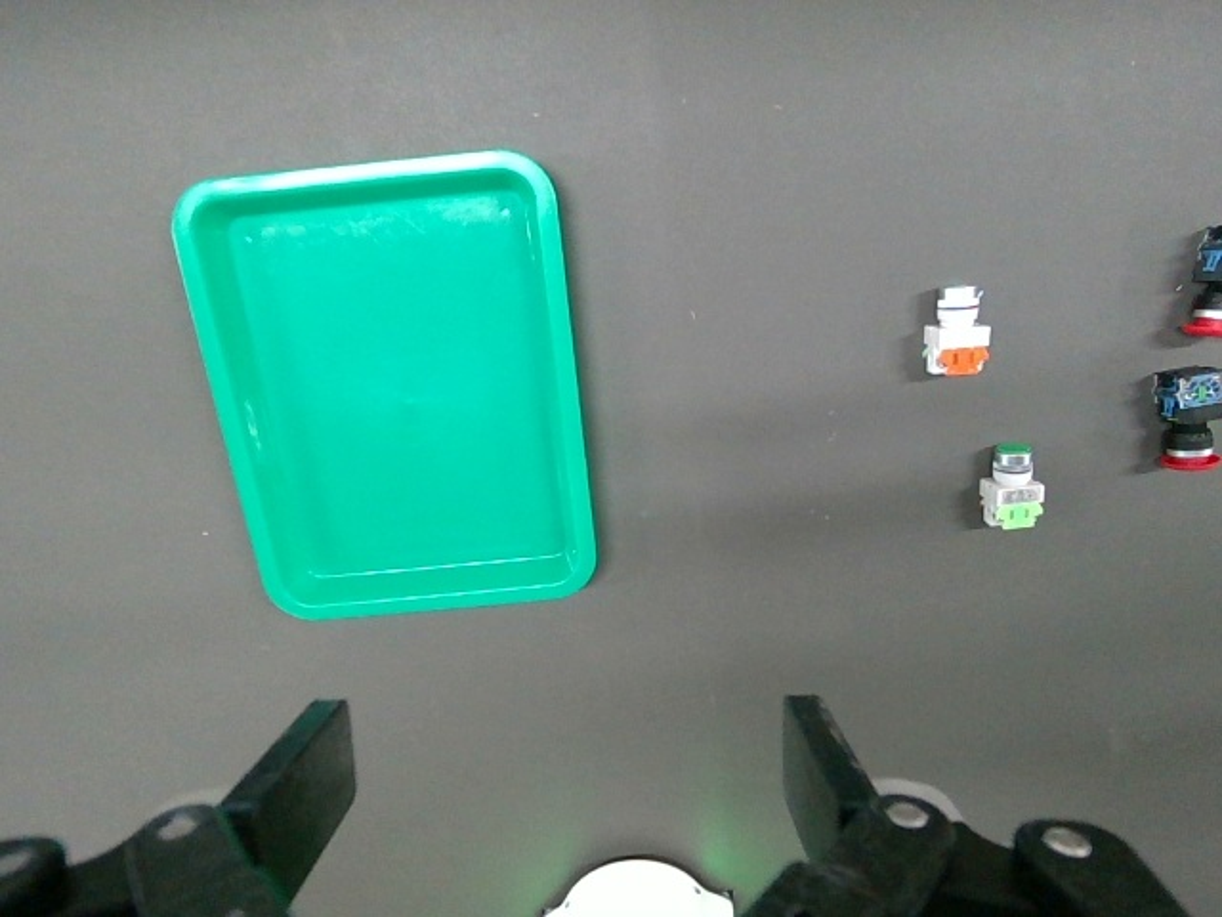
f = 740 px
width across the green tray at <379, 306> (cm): 26.4
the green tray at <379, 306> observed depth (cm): 54.4
